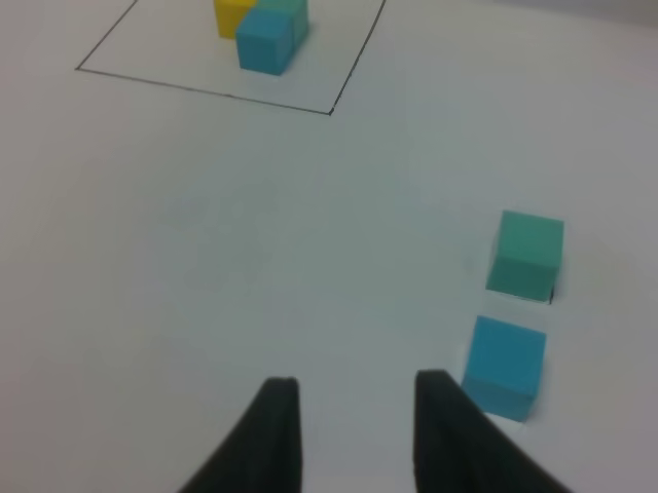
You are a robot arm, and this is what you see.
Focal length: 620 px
Gripper yanks the sky-blue cube @ (x=504, y=367) sideways, camera view: which way does it go, left or right?
left
Where should a robot be, right or left of the teal-green cube @ (x=526, y=254), to pull it away from the side edge of the picture it's nearest?
left
